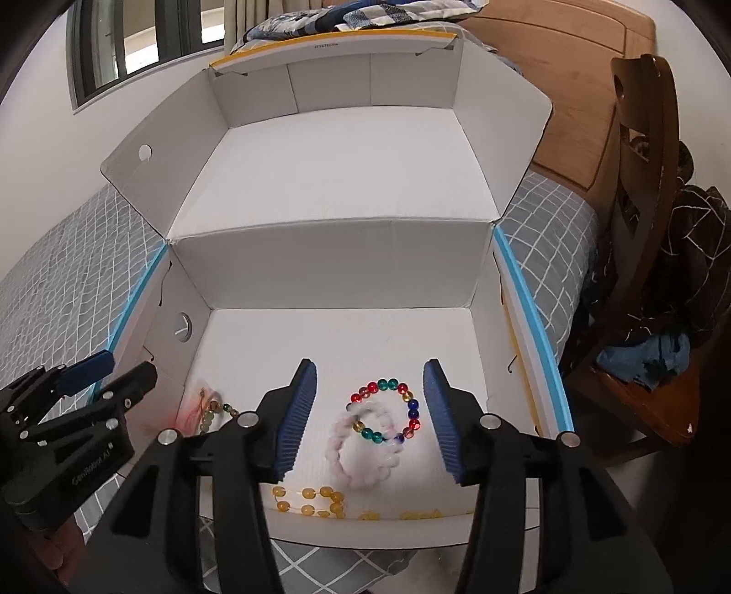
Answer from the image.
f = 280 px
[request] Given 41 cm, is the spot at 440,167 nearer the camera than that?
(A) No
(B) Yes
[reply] B
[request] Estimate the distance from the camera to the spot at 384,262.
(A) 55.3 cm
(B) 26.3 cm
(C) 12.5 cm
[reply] B
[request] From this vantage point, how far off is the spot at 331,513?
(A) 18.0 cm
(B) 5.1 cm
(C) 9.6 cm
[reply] A
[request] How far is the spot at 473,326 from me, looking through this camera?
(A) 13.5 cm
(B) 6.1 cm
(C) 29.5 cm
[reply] C
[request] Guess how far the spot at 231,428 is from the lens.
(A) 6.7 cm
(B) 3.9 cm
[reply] A
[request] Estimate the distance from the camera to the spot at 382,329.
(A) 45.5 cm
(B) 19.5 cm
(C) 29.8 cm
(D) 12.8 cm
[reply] C
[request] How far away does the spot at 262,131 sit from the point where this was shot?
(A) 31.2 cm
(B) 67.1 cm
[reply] A
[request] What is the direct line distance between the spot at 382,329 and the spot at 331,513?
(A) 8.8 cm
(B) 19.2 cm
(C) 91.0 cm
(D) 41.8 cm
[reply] B
